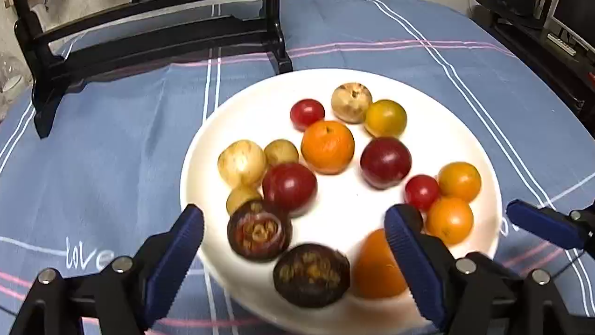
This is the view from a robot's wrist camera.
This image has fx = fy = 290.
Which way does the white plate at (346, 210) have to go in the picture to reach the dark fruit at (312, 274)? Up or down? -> Down.
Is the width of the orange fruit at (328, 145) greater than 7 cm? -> Nope.
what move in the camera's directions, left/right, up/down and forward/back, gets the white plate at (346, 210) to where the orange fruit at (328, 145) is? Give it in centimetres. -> Left by 1.3 cm, up by 5.0 cm, forward by 0.9 cm.
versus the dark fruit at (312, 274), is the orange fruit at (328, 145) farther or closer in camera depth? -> Farther.
